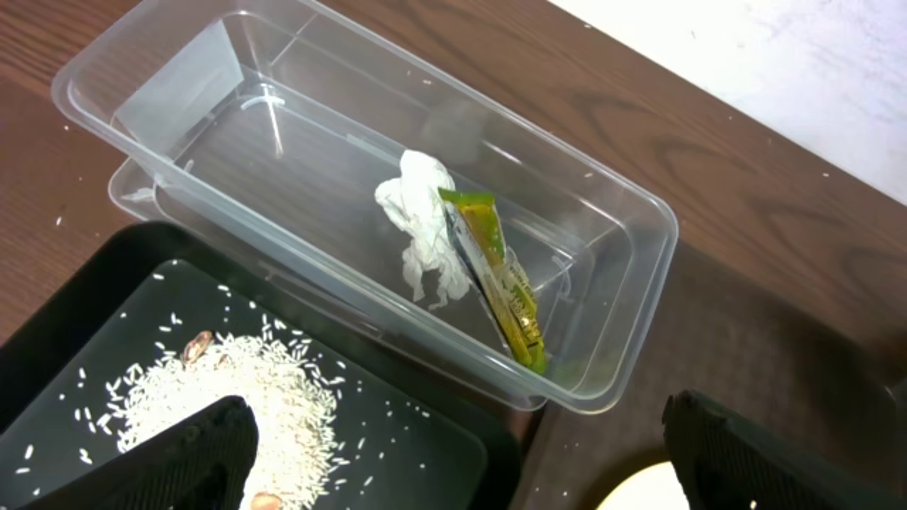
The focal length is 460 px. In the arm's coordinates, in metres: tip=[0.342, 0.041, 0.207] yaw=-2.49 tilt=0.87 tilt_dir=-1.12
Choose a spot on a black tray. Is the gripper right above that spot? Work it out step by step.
Black tray: pixel (458, 441)
Spot straight below the gripper: (375, 435)
Gap right in the image ~ 0.053 m
Gap up in the image ~ -0.003 m
Image right, in the arm's axes = (cos(yaw), sin(yaw)) = (cos(-2.49), sin(-2.49)) = (-0.795, -0.606)
Image up, in the arm's axes = (-sin(yaw), cos(yaw)) = (0.606, -0.795)
Move = gap right * image right + gap up * image up = 0.053 * (-0.795, -0.606) + (-0.003) * (0.606, -0.795) = (-0.044, -0.030) m
Target = tip + move = (0.342, 0.041) + (-0.044, -0.030) = (0.298, 0.011) m
Distance to move = sqrt((-0.044)**2 + (-0.030)**2) = 0.053 m
Lined up (within 0.02 m)? 0.053 >= 0.02, so no
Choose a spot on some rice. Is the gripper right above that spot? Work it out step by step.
Rice: pixel (175, 390)
Spot straight below the gripper: (375, 435)
Gap right in the image ~ -0.121 m
Gap up in the image ~ 0.022 m
Image right, in the arm's axes = (cos(yaw), sin(yaw)) = (cos(-2.49), sin(-2.49)) = (-0.795, -0.606)
Image up, in the arm's axes = (-sin(yaw), cos(yaw)) = (0.606, -0.795)
Move = gap right * image right + gap up * image up = -0.121 * (-0.795, -0.606) + 0.022 * (0.606, -0.795) = (0.110, 0.056) m
Target = tip + move = (0.342, 0.041) + (0.110, 0.056) = (0.452, 0.097) m
Distance to move = sqrt(0.110**2 + 0.056**2) = 0.123 m
Lined up (within 0.02 m)? 0.123 >= 0.02, so no
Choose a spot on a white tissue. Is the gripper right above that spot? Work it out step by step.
White tissue: pixel (407, 199)
Spot straight below the gripper: (375, 435)
Gap right in the image ~ 0.007 m
Gap up in the image ~ 0.148 m
Image right, in the arm's axes = (cos(yaw), sin(yaw)) = (cos(-2.49), sin(-2.49)) = (-0.795, -0.606)
Image up, in the arm's axes = (-sin(yaw), cos(yaw)) = (0.606, -0.795)
Move = gap right * image right + gap up * image up = 0.007 * (-0.795, -0.606) + 0.148 * (0.606, -0.795) = (0.084, -0.122) m
Target = tip + move = (0.342, 0.041) + (0.084, -0.122) = (0.426, -0.081) m
Distance to move = sqrt(0.084**2 + (-0.122)**2) = 0.148 m
Lined up (within 0.02 m)? 0.148 >= 0.02, so no
